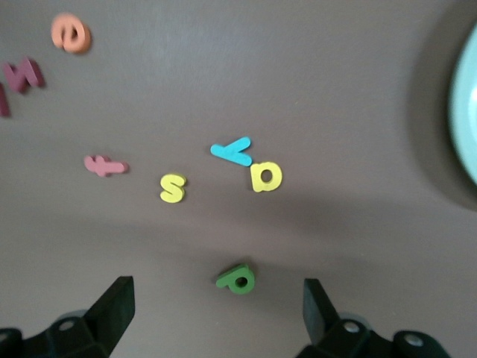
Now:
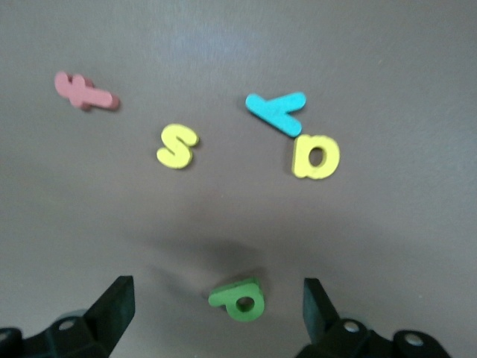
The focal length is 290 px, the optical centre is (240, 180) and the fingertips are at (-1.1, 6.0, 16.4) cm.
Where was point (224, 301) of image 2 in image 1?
[226, 282]
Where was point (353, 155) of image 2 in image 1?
[291, 170]
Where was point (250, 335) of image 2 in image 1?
[250, 302]
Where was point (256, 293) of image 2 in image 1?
[247, 273]
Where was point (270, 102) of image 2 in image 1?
[226, 147]
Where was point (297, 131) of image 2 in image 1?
[249, 162]
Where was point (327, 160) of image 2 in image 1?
[274, 177]
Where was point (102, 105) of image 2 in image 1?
[118, 171]
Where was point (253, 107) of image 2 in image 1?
[216, 153]
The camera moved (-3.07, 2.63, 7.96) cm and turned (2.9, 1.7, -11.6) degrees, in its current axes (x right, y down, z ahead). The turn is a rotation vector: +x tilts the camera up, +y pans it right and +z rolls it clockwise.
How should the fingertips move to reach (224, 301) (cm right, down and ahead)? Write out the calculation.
Same point in image 1: (226, 282)
Lens distortion: small
Corrected for the turn = (226, 282) rotated by (-2.9, -1.7, 11.6) degrees = (195, 293)
Disparity in x = 195 − 224 = -29 px
Pixels from centre = 195 − 240 = -45 px
Depth = (focal length × move right − pixels from centre × move ahead) ÷ disparity = (290 × (-3.07) − (-45) × 7.96) ÷ (-29) = (-890.3 − (-358.2)) ÷ (-29) = -532.1 ÷ (-29) = 18.3 cm
Right of the camera = (x − centre x) × depth ÷ focal length = (224 − 240) × 18.3 ÷ 290 = -1.0 cm
Down from the camera = (y − centre y) × depth ÷ focal length = (301 − 180) × 18.3 ÷ 290 = 7.6 cm
From the fingertips = (right, down, depth) − fingertips = (-1.0, 7.6, 18.3) − (-1.1, 6.0, 16.4) = (0.1, 1.6, 1.9) cm
Would the fingertips close on that exact spot? no
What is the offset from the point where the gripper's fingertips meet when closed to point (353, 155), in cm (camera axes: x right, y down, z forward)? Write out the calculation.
Same point in image 1: (291, 170)
Lens distortion: small
Corrected for the turn = (291, 170) rotated by (-2.9, -1.7, 11.6) degrees = (282, 194)
Disparity in x = 282 − 353 = -71 px
Pixels from centre = 282 − 240 = 42 px
Depth = (focal length × move right − pixels from centre × move ahead) ÷ disparity = (290 × (-3.07) − 42 × 7.96) ÷ (-71) = (-890.3 − 334.32) ÷ (-71) = -1224.62 ÷ (-71) = 17.2 cm
Right of the camera = (x − centre x) × depth ÷ focal length = (353 − 240) × 17.2 ÷ 290 = 6.7 cm
Down from the camera = (y − centre y) × depth ÷ focal length = (155 − 180) × 17.2 ÷ 290 = -1.5 cm
From the fingertips = (right, down, depth) − fingertips = (6.7, -1.5, 17.2) − (-1.1, 6.0, 16.4) = (7.8, -7.5, 0.8) cm
Would the fingertips close on that exact spot? no
